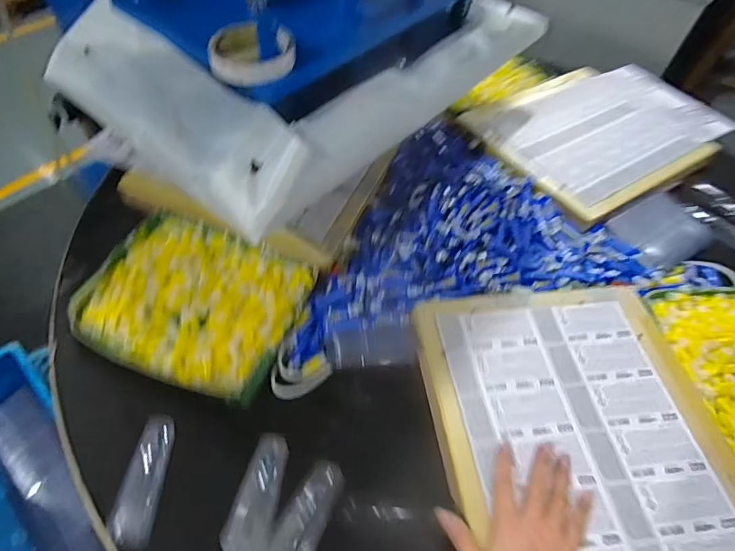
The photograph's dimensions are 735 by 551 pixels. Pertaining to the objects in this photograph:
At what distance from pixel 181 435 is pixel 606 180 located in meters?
0.712

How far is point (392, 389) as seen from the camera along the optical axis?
539 mm

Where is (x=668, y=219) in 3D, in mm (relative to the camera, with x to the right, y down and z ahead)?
(464, -88, 723)

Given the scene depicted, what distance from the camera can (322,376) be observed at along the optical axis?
1.757 ft

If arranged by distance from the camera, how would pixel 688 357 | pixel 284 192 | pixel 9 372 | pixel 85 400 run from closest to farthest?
pixel 284 192 → pixel 85 400 → pixel 688 357 → pixel 9 372

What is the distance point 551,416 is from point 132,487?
1.442ft

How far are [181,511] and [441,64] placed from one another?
62.2cm

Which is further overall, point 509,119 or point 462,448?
point 509,119

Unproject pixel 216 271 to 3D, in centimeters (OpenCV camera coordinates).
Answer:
(-20.3, -0.6, 59.0)

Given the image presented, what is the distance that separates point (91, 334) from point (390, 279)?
375 millimetres

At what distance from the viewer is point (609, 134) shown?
0.830 m

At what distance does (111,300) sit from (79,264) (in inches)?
3.30

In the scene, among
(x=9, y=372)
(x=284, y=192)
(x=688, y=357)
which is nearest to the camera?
(x=284, y=192)

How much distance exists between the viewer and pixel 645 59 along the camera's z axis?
219.9 centimetres

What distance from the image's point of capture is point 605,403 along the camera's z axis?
0.517m

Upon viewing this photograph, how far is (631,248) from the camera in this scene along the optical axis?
682 mm

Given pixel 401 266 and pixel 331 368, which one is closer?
pixel 331 368

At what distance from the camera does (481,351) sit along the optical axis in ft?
1.754

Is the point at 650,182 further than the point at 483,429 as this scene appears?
Yes

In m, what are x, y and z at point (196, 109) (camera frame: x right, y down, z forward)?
(-0.196, -0.191, 0.494)

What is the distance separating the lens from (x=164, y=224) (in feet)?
2.047

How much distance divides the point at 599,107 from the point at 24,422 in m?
1.154

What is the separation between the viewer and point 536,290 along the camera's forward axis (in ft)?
1.992
